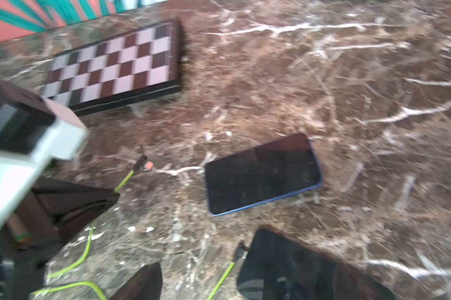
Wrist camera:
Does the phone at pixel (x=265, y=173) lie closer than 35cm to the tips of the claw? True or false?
true
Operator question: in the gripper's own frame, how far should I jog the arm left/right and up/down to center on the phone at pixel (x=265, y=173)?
2.5cm to the right / 5.6cm down
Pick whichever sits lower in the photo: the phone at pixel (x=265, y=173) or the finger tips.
the finger tips
